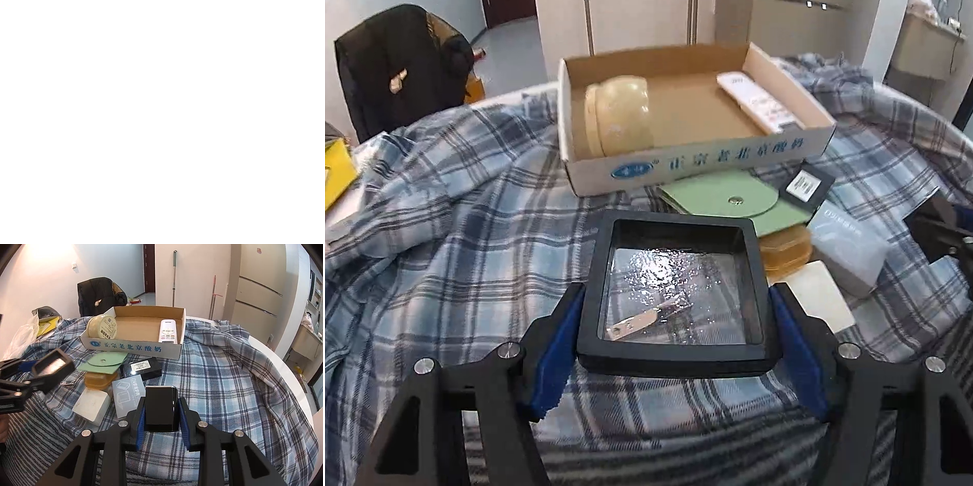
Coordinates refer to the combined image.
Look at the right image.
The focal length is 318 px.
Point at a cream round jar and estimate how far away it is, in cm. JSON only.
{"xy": [620, 114], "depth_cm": 21.2}
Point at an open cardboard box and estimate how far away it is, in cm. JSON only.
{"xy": [695, 160], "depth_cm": 24.4}
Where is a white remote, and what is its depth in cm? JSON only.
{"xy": [762, 101], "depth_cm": 31.9}
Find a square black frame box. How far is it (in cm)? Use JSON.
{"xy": [679, 224], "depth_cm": 13.6}
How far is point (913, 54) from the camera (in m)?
1.406
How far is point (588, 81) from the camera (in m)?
0.345
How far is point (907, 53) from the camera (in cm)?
140.1
